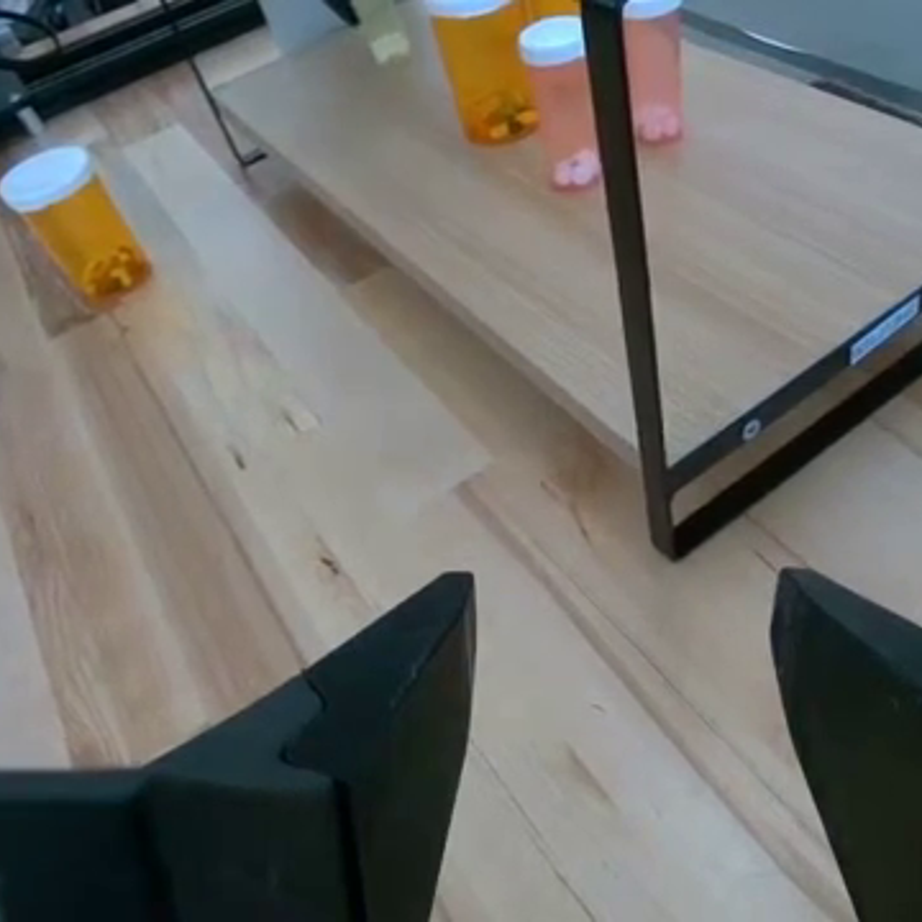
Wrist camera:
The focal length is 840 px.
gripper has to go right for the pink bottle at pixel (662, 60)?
yes
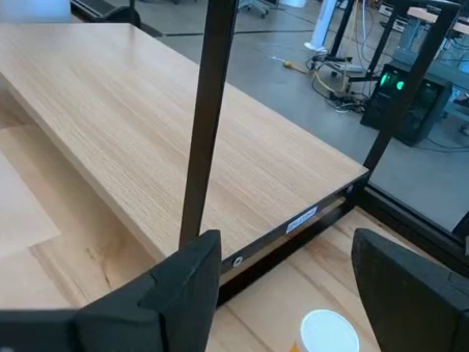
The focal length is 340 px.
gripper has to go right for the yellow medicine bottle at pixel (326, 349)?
yes
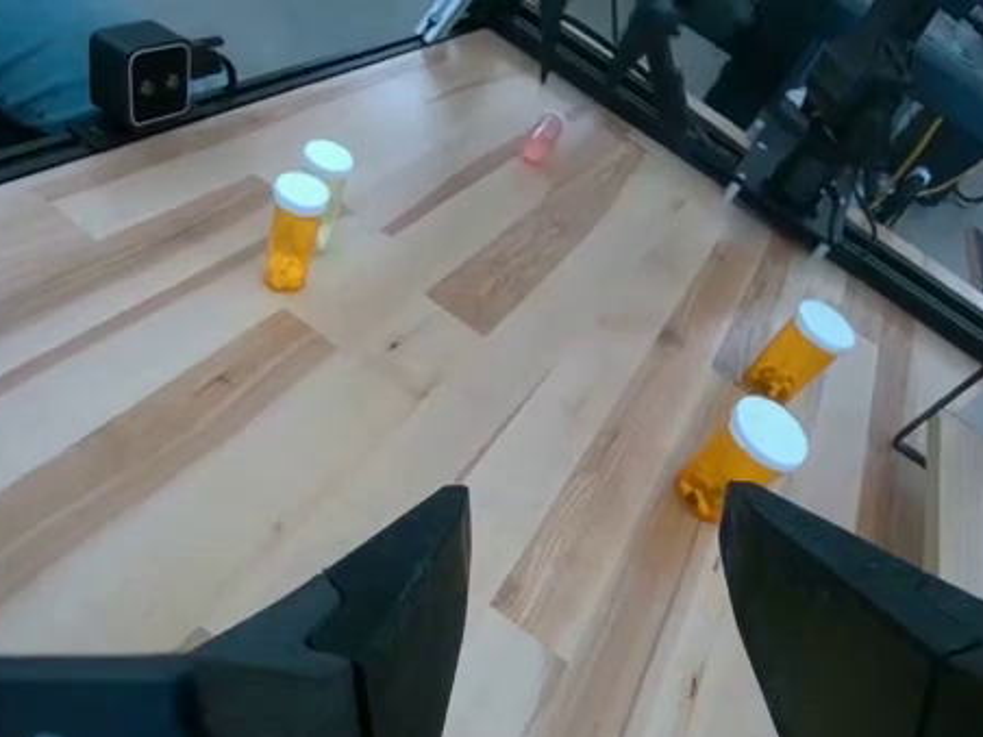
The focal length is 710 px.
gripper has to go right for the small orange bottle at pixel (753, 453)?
yes
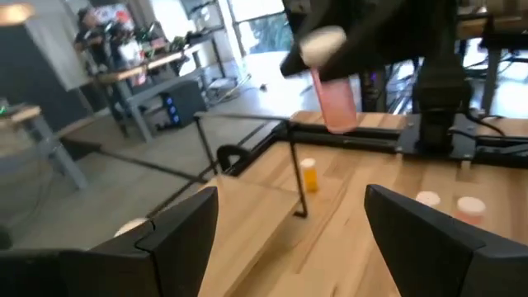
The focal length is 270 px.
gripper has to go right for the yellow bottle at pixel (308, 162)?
yes
